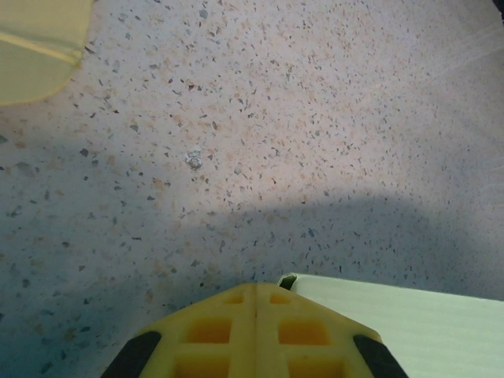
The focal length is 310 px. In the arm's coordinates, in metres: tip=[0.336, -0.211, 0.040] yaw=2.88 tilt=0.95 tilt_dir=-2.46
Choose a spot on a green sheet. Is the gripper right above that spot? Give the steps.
Green sheet: at (409, 327)
Where the gripper would land: (204, 293)
Gap right in the picture: about 0.077 m
Gap up in the picture: about -0.016 m
Picture right, in the arm's axes = (cos(yaw), sin(yaw)) = (cos(2.88), sin(2.88)) = (-0.966, 0.259)
Picture up, in the arm's axes = (-sin(yaw), cos(yaw)) = (-0.259, -0.966)
Move = gap right * picture right + gap up * picture up = 0.077 * (-0.966, 0.259) + (-0.016) * (-0.259, -0.966) = (-0.070, 0.035) m
Target = tip + move = (0.336, -0.211) + (-0.070, 0.035) = (0.266, -0.176) m
Distance to move = sqrt((-0.070)^2 + 0.035^2) = 0.078 m
Lined up (within 0.02 m)? 0.078 >= 0.02, so no
